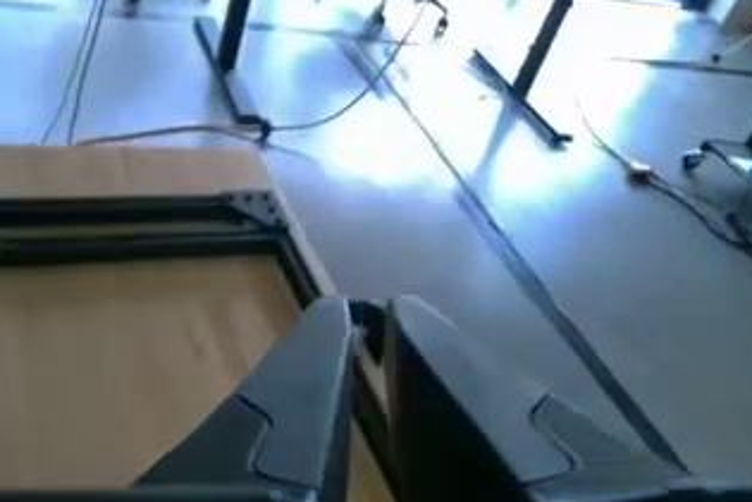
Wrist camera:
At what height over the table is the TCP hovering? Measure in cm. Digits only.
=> 44.8
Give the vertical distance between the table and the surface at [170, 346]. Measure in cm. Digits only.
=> 0.0
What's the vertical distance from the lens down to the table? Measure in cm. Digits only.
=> 52.3
